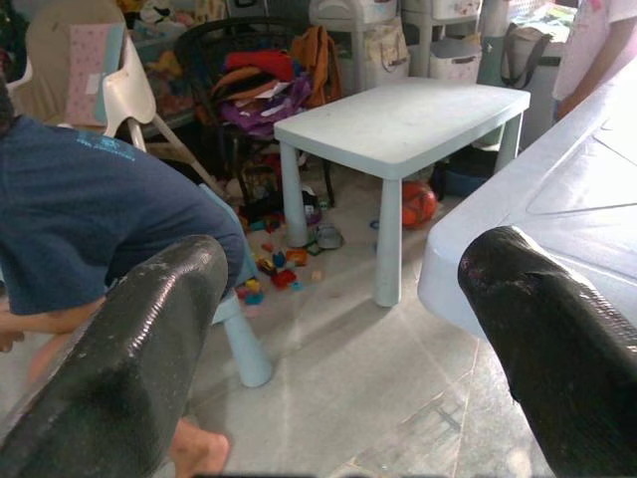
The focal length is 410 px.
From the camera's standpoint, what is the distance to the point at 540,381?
72 mm

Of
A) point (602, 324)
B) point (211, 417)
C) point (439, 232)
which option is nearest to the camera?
point (602, 324)

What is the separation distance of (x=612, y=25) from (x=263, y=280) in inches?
46.52

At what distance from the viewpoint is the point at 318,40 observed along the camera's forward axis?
1.390 m

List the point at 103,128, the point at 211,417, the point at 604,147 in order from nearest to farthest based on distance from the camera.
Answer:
the point at 604,147
the point at 211,417
the point at 103,128

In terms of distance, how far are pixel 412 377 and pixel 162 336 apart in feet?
3.207

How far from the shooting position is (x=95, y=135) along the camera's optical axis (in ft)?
2.229

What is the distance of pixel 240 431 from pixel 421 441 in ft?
1.285

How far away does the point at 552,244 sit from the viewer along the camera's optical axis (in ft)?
0.690

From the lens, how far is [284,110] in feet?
4.488

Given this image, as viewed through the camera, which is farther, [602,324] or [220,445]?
[220,445]

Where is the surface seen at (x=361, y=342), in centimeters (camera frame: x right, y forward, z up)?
(10.5, 106.1, -27.1)

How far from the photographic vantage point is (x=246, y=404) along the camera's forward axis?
3.098ft

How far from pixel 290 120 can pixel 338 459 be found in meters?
0.914

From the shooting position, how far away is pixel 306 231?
55.09 inches

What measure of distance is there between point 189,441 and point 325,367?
0.351 metres

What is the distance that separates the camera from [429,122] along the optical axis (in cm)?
111.6

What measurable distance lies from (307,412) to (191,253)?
91.6 centimetres

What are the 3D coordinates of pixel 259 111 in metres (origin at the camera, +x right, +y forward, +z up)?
(-0.212, 1.372, 0.433)

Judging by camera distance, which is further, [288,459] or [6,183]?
[288,459]

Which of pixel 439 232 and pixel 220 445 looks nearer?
pixel 439 232

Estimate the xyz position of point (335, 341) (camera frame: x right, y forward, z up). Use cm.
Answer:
(3.8, 107.3, -27.2)

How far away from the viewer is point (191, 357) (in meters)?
0.081
